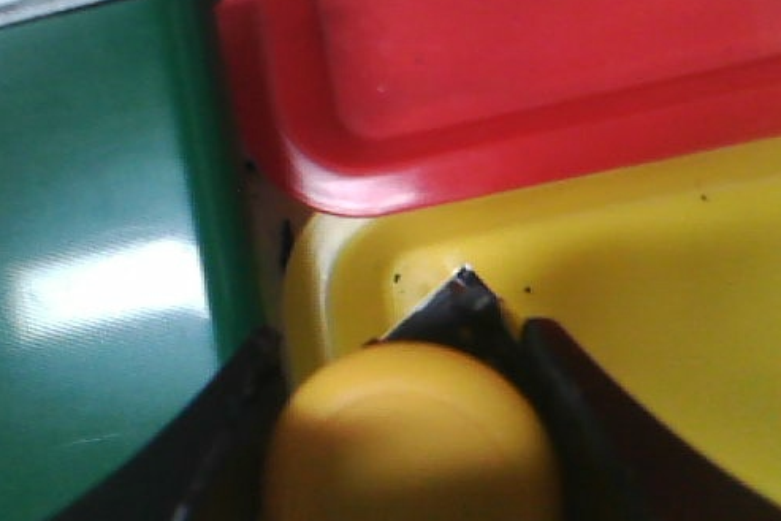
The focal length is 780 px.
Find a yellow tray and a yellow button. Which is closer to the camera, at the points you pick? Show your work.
Yellow tray: pixel (731, 279), depth: about 22.5 cm
Yellow button: pixel (411, 464), depth: about 8.7 cm
Compare the depths: 8.7 < 22.5
Closer: yellow button
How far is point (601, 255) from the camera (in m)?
0.228
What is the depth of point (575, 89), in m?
0.230
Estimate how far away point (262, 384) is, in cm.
9.5
